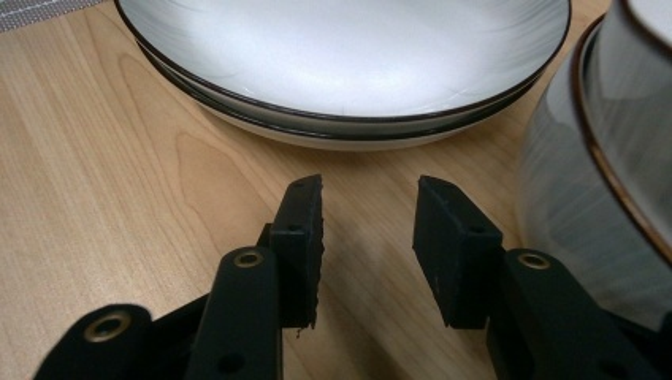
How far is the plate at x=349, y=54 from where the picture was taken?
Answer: About 6.2 in
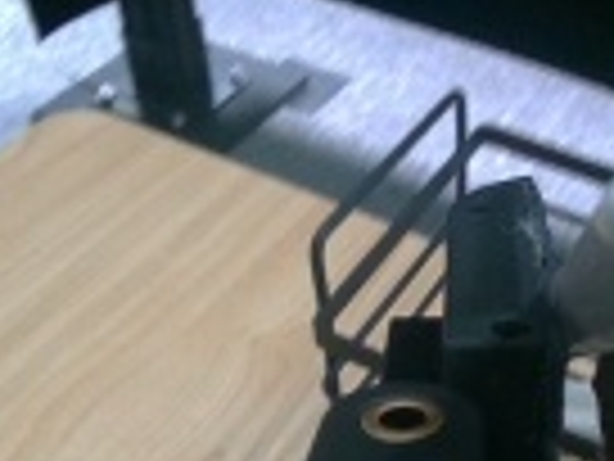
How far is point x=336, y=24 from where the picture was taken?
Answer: About 67.3 in
